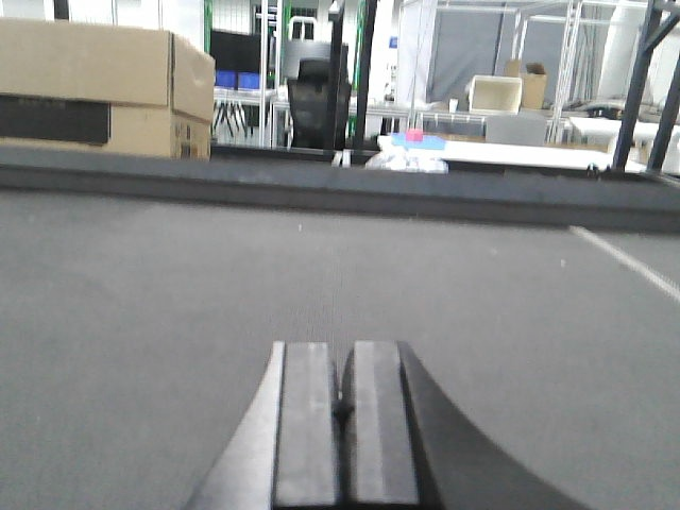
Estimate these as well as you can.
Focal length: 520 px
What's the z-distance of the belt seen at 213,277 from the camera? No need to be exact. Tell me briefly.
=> Looks like 610 millimetres.
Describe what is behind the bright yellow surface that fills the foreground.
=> The surface filling the foreground is dark grey, not bright yellow.
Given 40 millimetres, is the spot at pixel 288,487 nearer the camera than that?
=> Nope.
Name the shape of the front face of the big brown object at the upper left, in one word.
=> rectangular
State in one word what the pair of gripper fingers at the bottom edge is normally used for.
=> grasping
